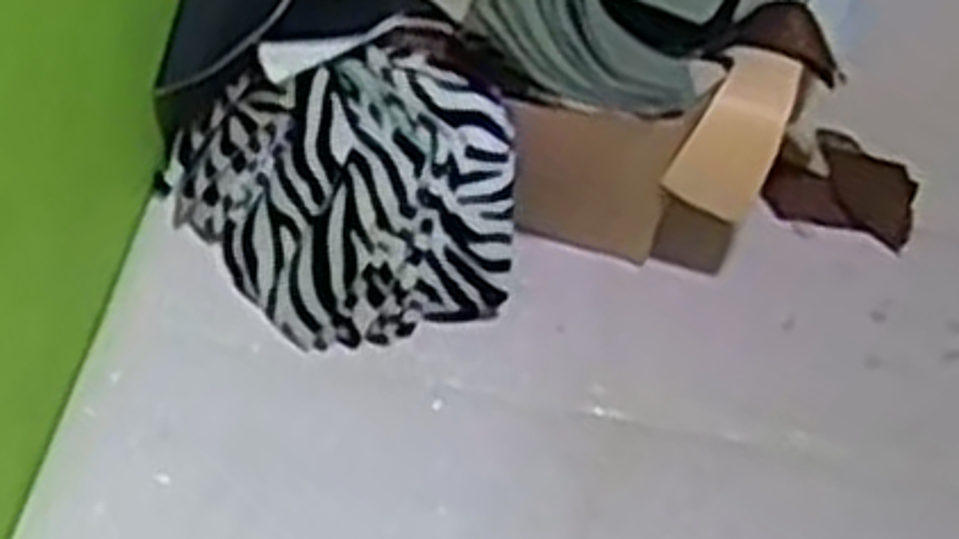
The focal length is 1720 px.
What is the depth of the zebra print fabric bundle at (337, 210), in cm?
96.3
